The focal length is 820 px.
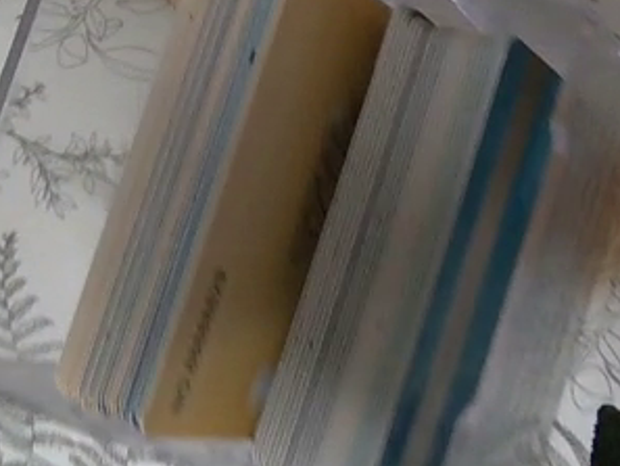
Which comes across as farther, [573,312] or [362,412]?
[573,312]

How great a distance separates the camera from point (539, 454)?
18.8 centimetres

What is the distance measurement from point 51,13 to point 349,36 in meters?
0.11

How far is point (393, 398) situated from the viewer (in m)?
0.14

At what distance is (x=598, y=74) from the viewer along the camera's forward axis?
0.19m

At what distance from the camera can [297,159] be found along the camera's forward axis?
0.14 m

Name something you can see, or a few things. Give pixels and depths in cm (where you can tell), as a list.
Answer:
- clear slotted plastic rack (65, 145)
- thin credit cards (424, 249): 13.9 cm

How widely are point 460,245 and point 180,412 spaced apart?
0.06 metres

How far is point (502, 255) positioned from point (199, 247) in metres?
0.05

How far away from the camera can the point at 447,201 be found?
5.46 inches

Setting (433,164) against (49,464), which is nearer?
(433,164)

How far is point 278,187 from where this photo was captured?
0.14m

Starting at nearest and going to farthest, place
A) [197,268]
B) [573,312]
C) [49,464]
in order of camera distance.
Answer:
[197,268], [573,312], [49,464]

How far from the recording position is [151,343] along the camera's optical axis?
0.444ft

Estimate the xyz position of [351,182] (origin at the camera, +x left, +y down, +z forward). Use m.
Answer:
(-0.007, -0.009, 0.142)

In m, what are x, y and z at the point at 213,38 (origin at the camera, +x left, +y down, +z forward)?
(0.017, -0.033, 0.137)

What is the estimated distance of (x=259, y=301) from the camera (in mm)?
147

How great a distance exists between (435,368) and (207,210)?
0.155 ft
